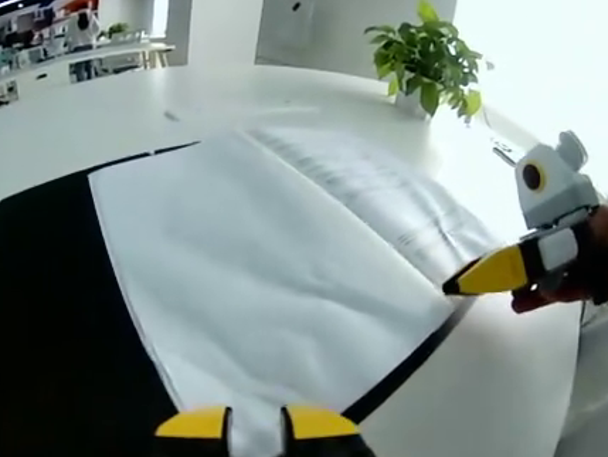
| the plant near x=430, y=64 observed depth (mm) | 703 |
| sensor-to-point at x=421, y=297 distance (mm) | 196 |
| camera depth of the point at x=465, y=327 (mm) | 195 |
| farther from viewpoint the point at x=175, y=56 vs the point at x=135, y=321 | point at x=175, y=56 |
| estimated depth of the point at x=230, y=21 (mm) | 2274 |
| depth reading for the point at x=182, y=175 (mm) | 261 |
